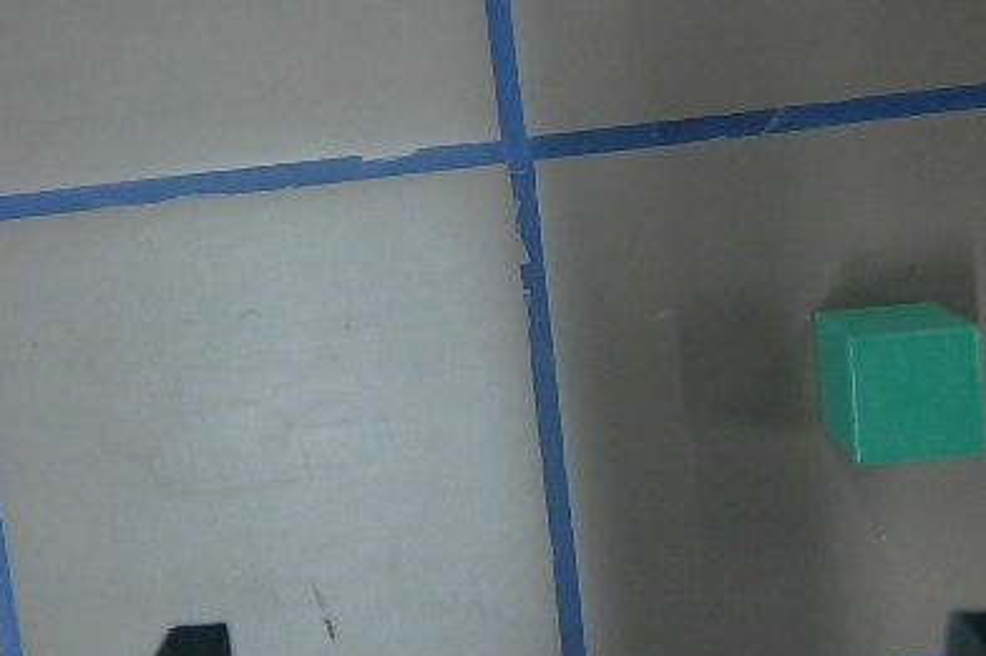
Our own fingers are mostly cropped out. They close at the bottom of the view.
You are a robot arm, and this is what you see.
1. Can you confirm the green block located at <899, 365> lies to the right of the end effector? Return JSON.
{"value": true}
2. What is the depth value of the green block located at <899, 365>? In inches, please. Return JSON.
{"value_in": 16.7}
